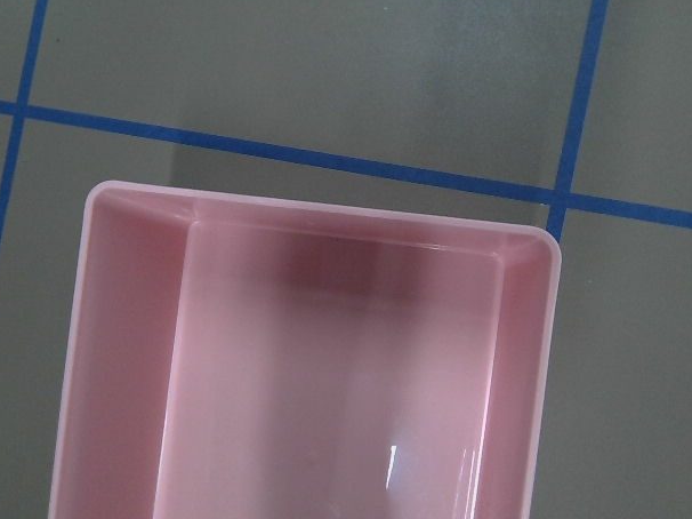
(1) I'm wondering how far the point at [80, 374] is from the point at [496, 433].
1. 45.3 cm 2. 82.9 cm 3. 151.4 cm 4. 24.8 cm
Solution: 4
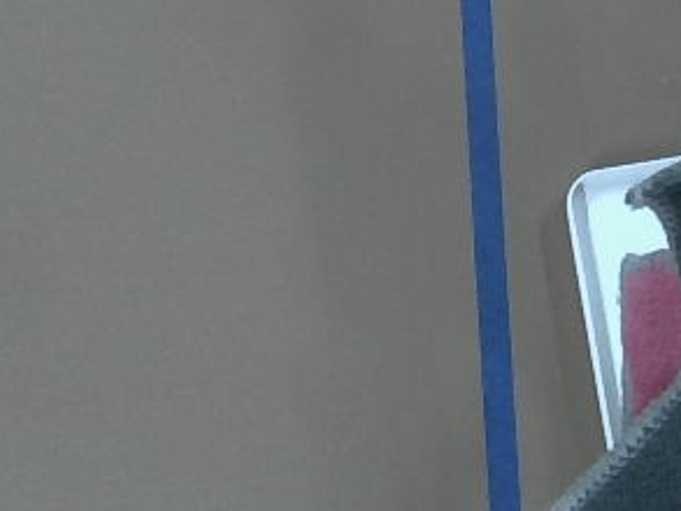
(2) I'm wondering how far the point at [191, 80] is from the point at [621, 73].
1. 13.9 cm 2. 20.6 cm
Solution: 1
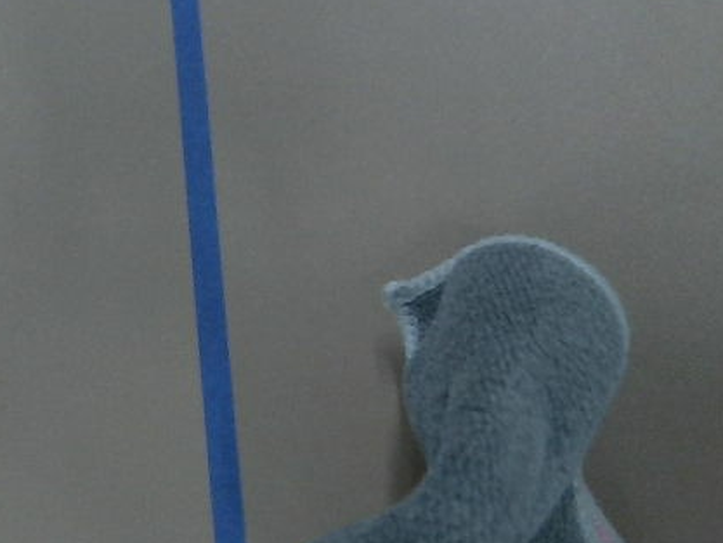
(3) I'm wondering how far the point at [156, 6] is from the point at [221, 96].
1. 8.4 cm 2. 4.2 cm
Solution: 2
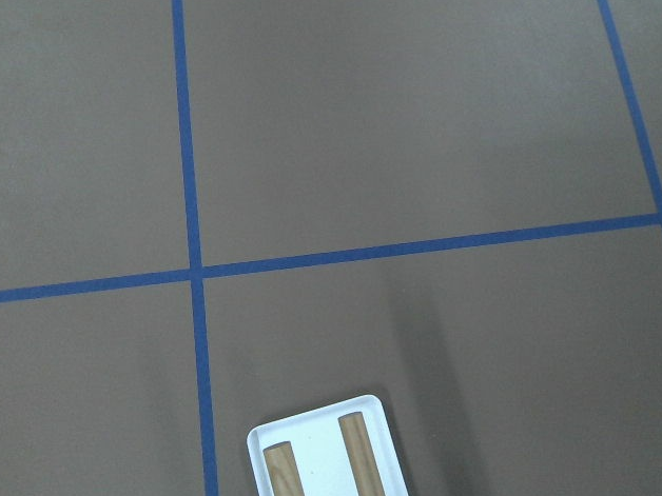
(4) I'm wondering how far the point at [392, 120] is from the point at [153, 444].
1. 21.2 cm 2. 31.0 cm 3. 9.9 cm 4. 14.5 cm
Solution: 2
